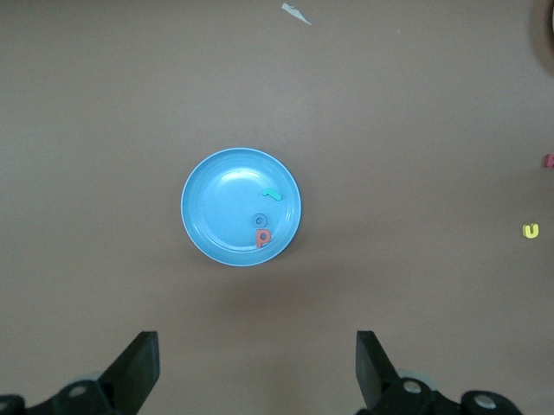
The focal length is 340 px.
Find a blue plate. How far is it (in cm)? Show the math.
Location: (208, 216)
Edge pixels: (181, 207), (301, 207)
Span in pixels = 301 - 181 = 120 px
Physical span ≈ 19.8 cm
Depth = focal length × physical span / span in pixels = 340 × 19.8 / 120 = 56.1 cm
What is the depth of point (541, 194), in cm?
59.0
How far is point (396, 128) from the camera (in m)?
0.569
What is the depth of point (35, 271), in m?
0.580
